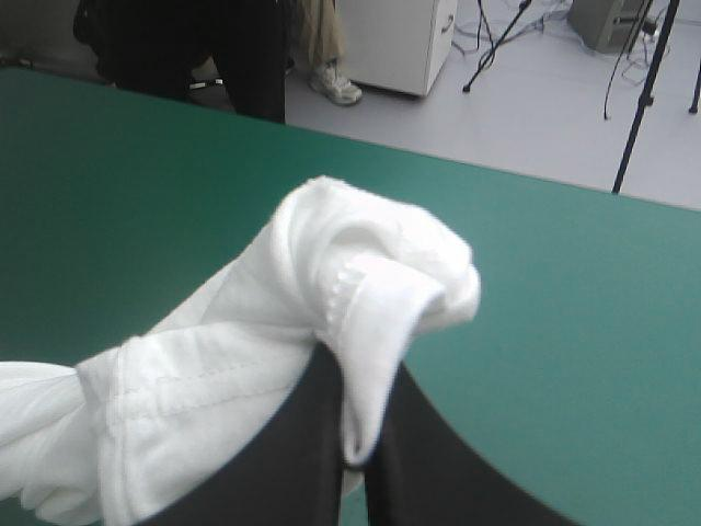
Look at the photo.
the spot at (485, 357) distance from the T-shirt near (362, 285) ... 48.5cm
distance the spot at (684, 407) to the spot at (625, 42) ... 234.9cm
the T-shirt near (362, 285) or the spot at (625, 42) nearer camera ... the T-shirt near (362, 285)
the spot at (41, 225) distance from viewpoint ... 69.2cm
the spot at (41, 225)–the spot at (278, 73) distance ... 71.1cm
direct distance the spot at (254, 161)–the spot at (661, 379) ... 56.1cm
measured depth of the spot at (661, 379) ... 54.3cm
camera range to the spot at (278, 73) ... 126.0cm
